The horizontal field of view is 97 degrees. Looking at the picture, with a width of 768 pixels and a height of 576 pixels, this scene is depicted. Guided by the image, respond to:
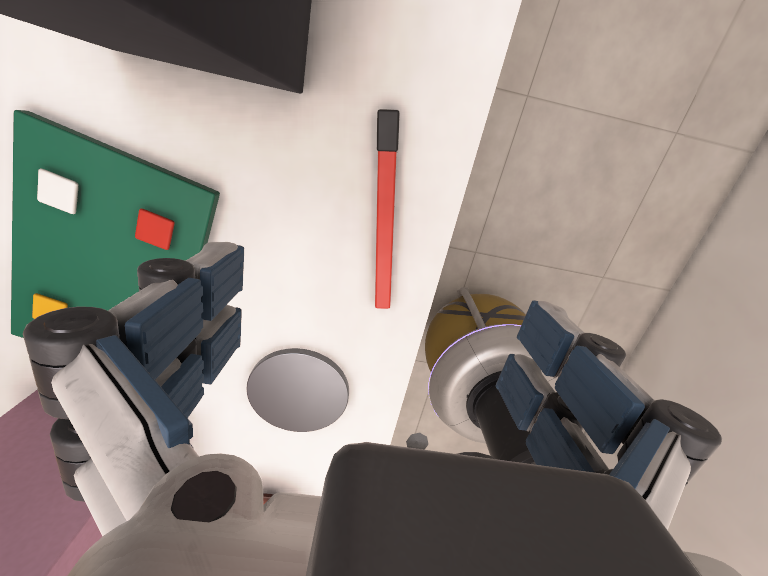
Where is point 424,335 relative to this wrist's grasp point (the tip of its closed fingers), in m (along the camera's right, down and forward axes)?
(0.146, 0.156, 1.073)

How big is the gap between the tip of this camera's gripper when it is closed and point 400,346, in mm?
191

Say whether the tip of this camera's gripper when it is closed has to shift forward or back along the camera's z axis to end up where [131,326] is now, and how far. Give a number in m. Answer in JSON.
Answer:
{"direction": "back", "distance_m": 0.072}

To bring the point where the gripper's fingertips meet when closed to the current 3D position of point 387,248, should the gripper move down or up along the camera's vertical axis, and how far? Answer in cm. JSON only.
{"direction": "up", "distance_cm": 4.8}

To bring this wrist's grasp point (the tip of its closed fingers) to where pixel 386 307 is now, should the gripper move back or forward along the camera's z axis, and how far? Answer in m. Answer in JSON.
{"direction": "forward", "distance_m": 0.156}

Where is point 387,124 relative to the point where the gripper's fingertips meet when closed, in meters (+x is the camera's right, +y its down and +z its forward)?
(0.003, -0.132, 0.094)

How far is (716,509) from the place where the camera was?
36.14 inches

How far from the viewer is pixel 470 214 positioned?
41.15 inches

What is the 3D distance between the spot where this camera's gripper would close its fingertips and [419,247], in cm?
15.6

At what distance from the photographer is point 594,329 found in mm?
1224

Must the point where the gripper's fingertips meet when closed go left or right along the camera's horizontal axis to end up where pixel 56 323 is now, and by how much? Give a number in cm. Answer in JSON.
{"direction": "left", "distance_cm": 6.7}

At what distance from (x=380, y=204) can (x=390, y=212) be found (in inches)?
0.40

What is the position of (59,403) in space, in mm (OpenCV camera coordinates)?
(-69, 24, 72)

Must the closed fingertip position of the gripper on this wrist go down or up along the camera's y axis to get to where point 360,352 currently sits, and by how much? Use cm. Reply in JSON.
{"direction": "down", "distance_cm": 4.9}

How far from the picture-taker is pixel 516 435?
66.3 cm

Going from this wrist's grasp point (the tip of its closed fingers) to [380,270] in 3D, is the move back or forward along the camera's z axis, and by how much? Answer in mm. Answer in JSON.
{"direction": "forward", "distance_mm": 142}

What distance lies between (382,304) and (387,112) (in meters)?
0.153

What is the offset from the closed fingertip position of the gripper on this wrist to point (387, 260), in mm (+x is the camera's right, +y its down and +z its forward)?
(3, -38, 138)

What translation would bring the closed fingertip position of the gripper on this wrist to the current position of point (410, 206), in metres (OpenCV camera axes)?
(0.022, -0.082, 0.130)
